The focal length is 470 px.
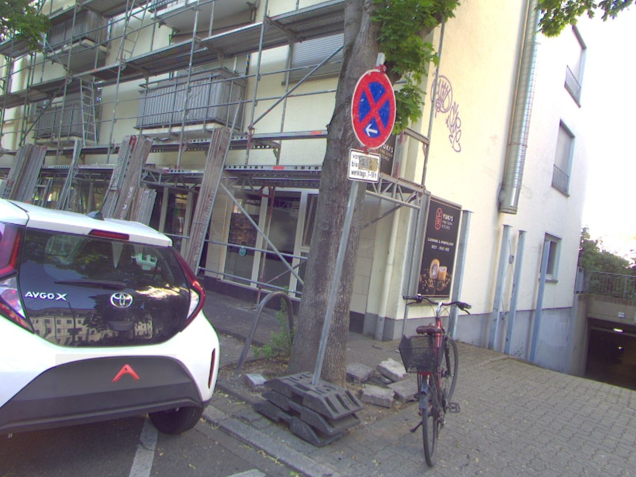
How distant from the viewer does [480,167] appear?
9207 mm

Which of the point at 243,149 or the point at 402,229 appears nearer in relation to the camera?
the point at 402,229

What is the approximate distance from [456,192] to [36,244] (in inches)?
283

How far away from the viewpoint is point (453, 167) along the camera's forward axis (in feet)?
27.2

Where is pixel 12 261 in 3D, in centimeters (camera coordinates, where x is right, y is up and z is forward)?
(-163, -12, 255)

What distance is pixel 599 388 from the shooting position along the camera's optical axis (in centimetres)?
1968

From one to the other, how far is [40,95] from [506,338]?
1660cm

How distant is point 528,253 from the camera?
39.4 feet

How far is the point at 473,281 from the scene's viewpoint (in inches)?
375

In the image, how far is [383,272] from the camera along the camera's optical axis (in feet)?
24.9

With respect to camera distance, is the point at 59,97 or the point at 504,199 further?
the point at 59,97

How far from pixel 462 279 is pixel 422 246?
1.60 meters

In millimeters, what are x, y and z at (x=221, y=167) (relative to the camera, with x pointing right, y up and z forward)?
(-1505, 1069, 7439)

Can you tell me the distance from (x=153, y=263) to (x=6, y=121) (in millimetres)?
20985

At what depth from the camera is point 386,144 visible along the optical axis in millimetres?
3845

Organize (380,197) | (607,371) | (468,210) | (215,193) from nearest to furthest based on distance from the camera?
(380,197)
(215,193)
(468,210)
(607,371)

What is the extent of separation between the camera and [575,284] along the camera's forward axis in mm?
16387

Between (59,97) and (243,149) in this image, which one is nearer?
(243,149)

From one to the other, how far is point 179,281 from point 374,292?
482 cm

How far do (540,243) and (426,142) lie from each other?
25.8 feet

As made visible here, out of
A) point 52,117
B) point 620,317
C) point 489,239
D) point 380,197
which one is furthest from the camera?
point 620,317

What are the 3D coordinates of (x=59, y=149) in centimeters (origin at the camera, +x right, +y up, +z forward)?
(-731, 244, 1355)

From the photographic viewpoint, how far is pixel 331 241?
4680 mm
